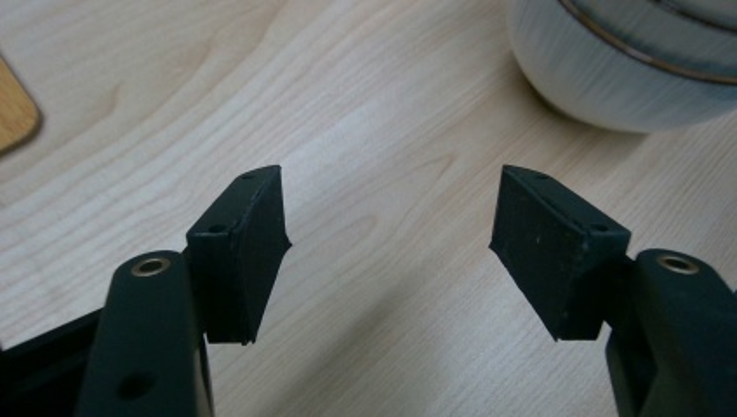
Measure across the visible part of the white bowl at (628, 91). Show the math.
True size ~ 8.1 cm
Opposite edges: (508, 29), (700, 121)
Apparent size = sqrt((700 - 508)**2 + (121 - 29)**2) = 213 px
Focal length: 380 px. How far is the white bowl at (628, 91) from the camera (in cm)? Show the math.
Distance = focal length * true size / apparent size = 380 * 8.1 / 213 = 14.5 cm
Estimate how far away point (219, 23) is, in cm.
20.1
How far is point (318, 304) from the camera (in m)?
0.15
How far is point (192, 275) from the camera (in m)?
0.07
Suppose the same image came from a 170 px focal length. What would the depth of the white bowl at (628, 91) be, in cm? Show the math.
Distance = focal length * true size / apparent size = 170 * 8.1 / 213 = 6.5 cm
